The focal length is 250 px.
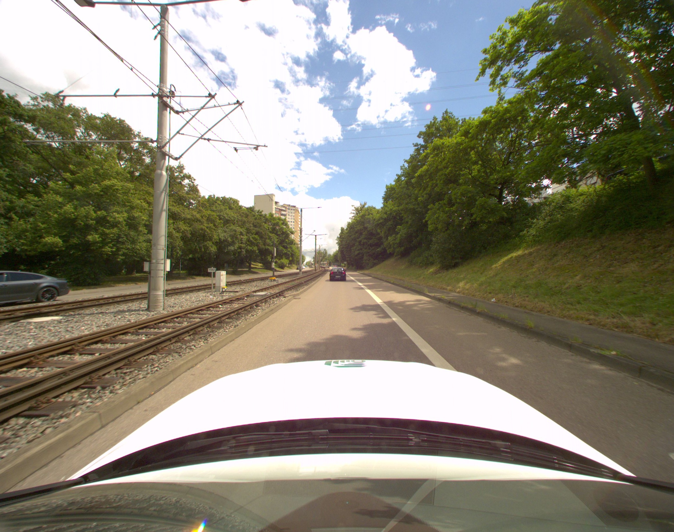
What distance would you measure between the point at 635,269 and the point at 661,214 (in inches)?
140

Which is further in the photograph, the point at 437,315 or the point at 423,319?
the point at 437,315

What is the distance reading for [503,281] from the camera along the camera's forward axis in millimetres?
10521

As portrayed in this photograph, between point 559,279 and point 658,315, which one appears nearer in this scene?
point 658,315

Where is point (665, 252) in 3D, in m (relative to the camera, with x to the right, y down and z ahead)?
(8.80, -0.33, 6.86)

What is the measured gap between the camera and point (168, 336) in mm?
5204

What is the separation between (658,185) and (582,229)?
8.45 feet

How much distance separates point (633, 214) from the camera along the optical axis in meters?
9.15

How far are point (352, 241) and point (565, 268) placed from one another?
2309 inches

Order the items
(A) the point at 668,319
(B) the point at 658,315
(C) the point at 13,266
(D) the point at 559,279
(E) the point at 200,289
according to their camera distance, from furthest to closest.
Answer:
(C) the point at 13,266
(E) the point at 200,289
(D) the point at 559,279
(B) the point at 658,315
(A) the point at 668,319

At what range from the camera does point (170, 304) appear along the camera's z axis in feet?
32.3

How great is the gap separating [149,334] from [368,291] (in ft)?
35.5

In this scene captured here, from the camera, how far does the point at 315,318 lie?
7.51 meters

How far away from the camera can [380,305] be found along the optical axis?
32.1ft

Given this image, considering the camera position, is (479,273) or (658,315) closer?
(658,315)

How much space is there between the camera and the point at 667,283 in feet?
18.9

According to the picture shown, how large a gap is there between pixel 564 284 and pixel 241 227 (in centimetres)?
4234

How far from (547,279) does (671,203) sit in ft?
14.3

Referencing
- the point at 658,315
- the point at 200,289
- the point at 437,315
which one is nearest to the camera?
the point at 658,315

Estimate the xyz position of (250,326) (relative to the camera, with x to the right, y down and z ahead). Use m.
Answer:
(-2.30, 1.54, 6.33)

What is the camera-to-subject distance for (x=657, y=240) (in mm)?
7651

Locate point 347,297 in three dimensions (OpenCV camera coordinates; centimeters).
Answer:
(31, 160, 1259)

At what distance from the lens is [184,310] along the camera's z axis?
814cm
